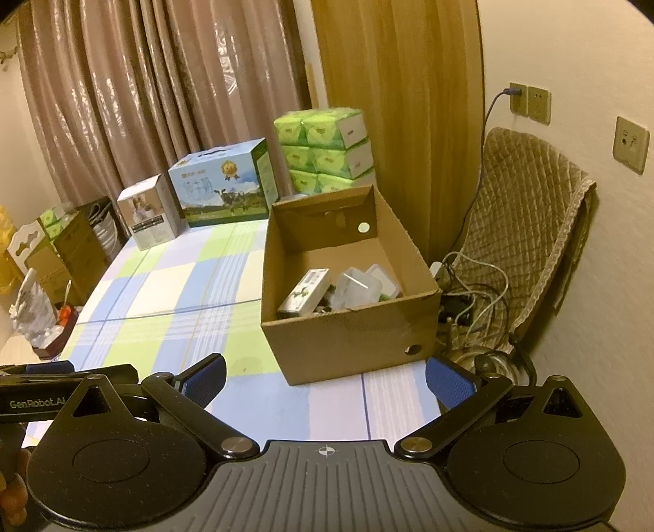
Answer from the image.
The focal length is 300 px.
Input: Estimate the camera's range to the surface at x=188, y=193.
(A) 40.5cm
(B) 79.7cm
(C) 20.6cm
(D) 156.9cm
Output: (B) 79.7cm
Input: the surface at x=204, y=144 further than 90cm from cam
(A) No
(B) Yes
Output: (B) Yes
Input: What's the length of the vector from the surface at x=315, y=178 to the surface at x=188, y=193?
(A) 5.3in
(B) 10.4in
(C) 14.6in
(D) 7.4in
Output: (C) 14.6in
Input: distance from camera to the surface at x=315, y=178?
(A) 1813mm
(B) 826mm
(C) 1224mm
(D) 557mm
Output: (B) 826mm
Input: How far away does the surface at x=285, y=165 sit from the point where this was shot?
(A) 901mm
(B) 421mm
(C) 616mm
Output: (A) 901mm
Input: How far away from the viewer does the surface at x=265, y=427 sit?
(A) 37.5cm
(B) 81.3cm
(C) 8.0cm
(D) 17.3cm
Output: (A) 37.5cm
